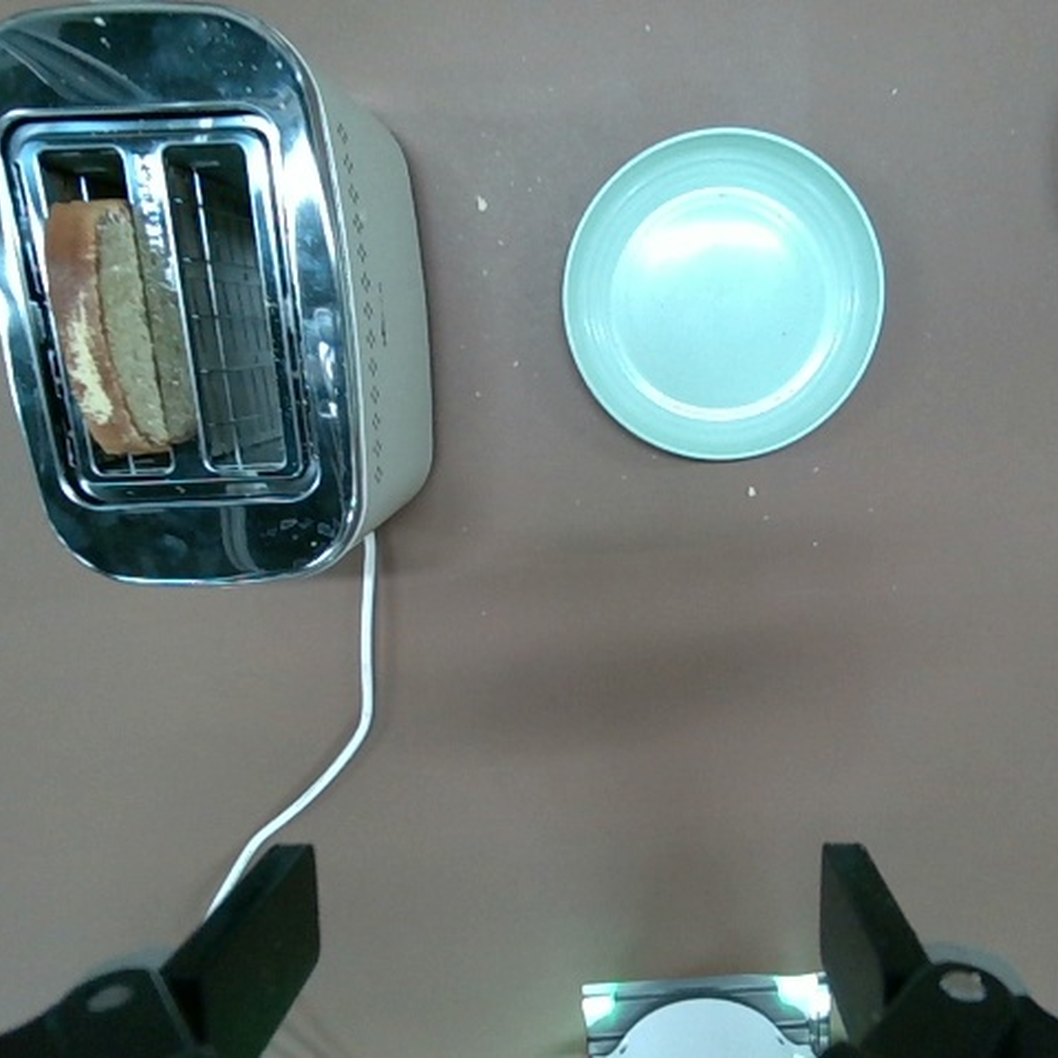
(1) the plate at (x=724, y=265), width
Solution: About 19.9 cm.
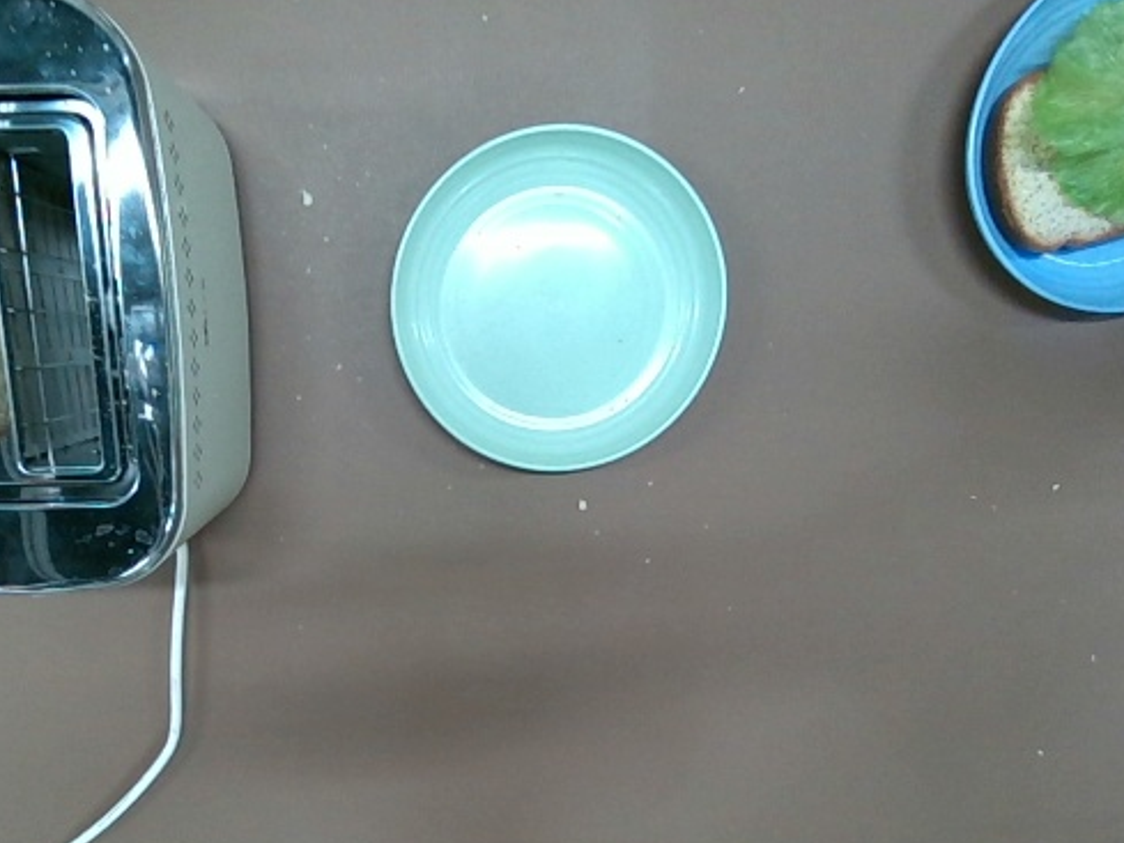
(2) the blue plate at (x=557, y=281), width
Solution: About 19.8 cm.
